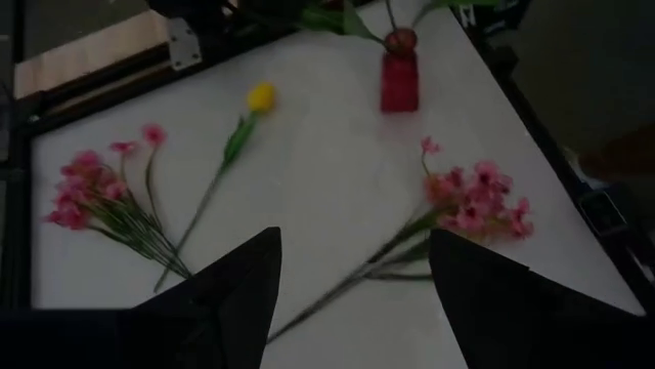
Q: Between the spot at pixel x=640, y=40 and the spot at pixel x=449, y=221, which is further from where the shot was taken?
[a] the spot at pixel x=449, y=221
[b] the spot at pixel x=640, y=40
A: b
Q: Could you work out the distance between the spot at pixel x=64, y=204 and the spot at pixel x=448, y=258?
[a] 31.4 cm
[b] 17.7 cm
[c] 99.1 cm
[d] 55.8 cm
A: d
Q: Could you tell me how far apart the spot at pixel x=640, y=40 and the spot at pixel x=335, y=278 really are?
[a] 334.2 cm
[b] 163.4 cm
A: b
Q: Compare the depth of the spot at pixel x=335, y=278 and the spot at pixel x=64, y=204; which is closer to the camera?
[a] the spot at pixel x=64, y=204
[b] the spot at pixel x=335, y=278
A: b
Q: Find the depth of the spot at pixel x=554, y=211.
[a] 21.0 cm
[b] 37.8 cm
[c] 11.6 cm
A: b
